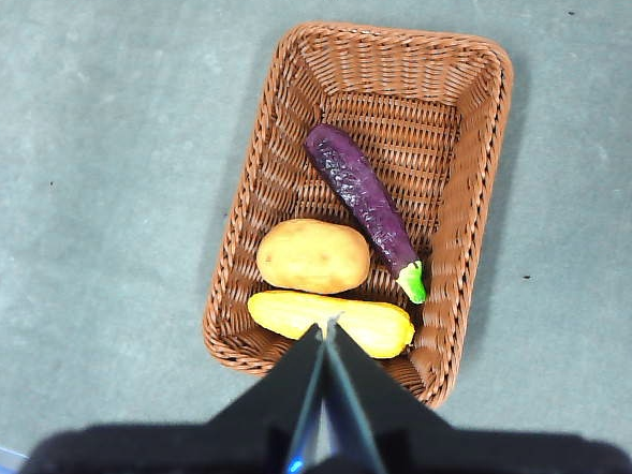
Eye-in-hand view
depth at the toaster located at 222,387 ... not in the image
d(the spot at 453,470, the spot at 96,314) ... 47.7 centimetres
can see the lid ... no
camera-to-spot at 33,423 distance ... 46.0 centimetres
